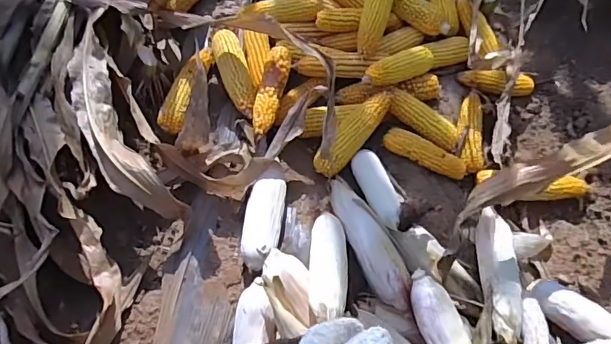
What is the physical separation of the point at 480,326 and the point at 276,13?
0.669 metres

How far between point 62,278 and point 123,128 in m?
0.270

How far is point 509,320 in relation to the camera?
0.709m

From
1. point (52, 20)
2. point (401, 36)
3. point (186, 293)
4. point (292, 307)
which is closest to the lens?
point (292, 307)

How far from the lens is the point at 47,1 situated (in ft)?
2.880

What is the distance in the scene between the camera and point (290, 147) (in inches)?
35.49

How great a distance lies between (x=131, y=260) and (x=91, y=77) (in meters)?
0.326

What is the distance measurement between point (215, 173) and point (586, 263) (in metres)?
0.636

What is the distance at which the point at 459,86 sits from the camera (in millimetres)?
966

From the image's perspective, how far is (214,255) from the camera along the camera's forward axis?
2.635 ft

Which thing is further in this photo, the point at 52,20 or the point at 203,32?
the point at 203,32

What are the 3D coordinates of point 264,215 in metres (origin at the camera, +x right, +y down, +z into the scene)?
(-0.067, 0.068, 0.792)

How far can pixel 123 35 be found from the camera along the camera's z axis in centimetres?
89.9

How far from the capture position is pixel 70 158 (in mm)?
837

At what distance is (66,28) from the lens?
2.815 feet

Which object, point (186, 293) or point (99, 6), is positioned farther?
point (99, 6)

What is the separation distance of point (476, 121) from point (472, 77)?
0.110m

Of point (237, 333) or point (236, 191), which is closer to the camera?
point (237, 333)

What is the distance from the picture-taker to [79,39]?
882 mm

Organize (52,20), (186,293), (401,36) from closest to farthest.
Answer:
(186,293) < (52,20) < (401,36)

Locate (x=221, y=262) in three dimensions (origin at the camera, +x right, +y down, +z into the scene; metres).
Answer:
(-0.138, 0.143, 0.800)

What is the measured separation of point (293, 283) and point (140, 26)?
1.936 ft

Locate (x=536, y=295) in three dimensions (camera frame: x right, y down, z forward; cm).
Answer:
(35.4, 18.5, 77.2)
